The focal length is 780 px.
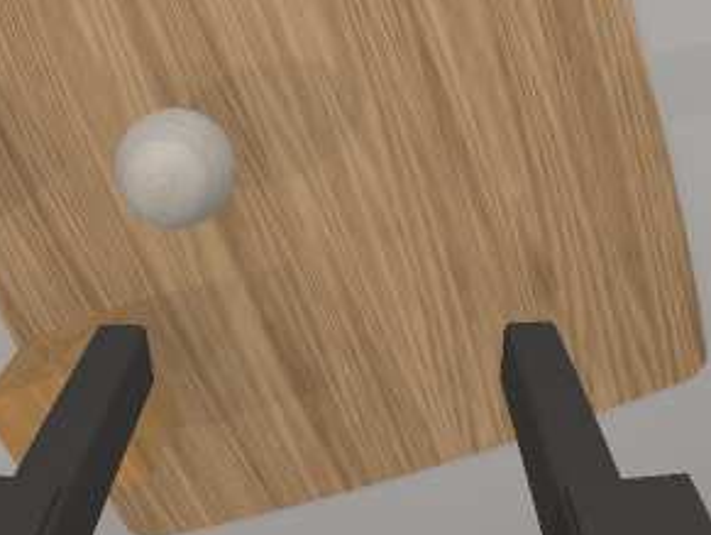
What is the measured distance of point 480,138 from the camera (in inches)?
10.46

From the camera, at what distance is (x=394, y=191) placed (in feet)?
0.90

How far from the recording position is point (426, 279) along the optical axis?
0.939 ft

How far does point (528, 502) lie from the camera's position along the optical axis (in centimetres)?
33.0

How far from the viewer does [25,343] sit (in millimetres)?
295

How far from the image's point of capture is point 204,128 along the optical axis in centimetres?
23.8

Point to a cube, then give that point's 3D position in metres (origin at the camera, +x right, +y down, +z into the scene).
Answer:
(42,382), at (-0.105, 0.039, 0.248)

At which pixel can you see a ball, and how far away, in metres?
(174, 169), 0.230 metres
